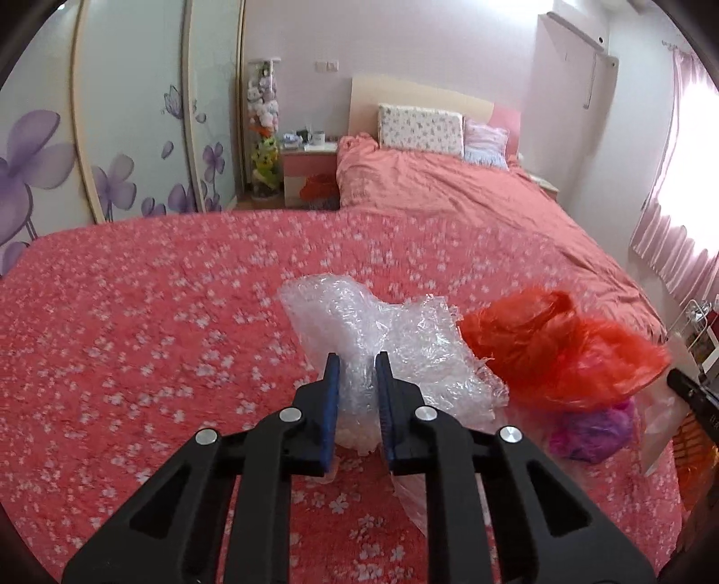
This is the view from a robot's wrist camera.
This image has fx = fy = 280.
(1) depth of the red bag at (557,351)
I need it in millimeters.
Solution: 130 millimetres
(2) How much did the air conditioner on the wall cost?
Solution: I can't tell the air conditioner's price from a photo.
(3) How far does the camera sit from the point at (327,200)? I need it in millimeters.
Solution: 1907 millimetres
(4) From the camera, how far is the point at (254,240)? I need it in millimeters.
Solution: 324 millimetres
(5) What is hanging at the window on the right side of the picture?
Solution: A pink curtain.
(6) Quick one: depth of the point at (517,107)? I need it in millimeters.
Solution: 1800 millimetres
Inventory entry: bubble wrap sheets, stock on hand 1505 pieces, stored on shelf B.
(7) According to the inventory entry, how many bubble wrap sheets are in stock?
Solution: The entry lists 1505 pieces in stock.
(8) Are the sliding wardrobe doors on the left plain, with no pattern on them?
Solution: No, they have purple flowers.
